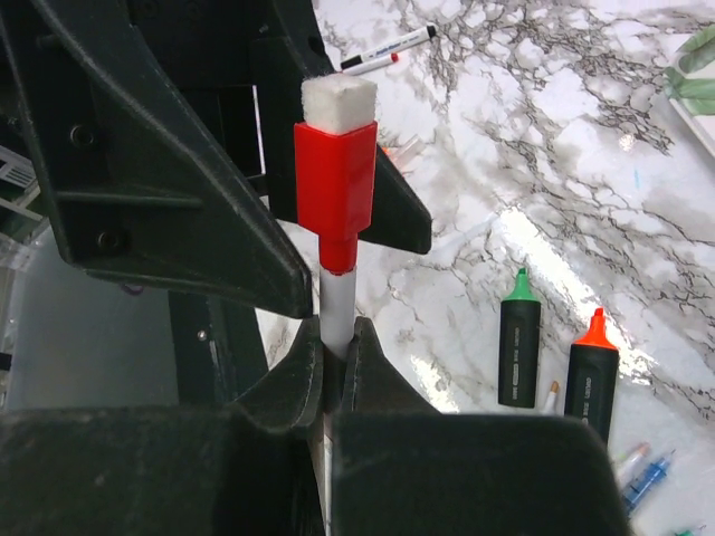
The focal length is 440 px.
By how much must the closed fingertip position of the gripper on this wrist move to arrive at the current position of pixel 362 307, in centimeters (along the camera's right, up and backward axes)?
(0.8, -1.4, -24.9)

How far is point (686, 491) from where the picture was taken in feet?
0.780

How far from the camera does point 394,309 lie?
379 mm

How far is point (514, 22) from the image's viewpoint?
16.92 inches

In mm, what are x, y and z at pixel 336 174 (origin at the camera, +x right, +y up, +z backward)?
(-5, 19, -87)

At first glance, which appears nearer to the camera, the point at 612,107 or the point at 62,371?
the point at 612,107

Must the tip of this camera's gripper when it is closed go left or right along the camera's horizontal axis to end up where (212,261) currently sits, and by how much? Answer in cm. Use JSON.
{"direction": "left", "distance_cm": 3.1}

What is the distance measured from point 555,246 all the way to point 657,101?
135mm

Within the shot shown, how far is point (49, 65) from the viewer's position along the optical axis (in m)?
0.110

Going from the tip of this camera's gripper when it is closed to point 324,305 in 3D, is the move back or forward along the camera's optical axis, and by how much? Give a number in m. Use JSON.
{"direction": "back", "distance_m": 0.039}

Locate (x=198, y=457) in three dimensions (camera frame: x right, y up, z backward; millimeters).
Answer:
(-12, -14, -32)

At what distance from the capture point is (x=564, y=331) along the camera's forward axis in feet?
0.989

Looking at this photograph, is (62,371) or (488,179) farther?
(62,371)

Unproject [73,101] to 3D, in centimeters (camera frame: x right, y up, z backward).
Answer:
(-7.7, 4.5, -11.6)

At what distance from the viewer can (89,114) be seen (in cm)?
11.9

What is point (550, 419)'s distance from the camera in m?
0.034

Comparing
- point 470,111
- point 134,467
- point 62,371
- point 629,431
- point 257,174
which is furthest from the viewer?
point 62,371

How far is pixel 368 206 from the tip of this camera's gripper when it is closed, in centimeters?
6.3

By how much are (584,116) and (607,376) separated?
8.33 inches

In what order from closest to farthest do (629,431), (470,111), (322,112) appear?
(322,112), (629,431), (470,111)

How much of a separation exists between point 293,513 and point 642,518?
26.9 centimetres

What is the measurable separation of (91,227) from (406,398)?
0.104 metres

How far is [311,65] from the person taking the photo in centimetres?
14.8

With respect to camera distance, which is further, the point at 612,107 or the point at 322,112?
the point at 612,107

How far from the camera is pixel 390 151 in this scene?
453 mm

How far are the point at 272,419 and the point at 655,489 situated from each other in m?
0.271

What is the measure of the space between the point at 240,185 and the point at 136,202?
0.112 feet
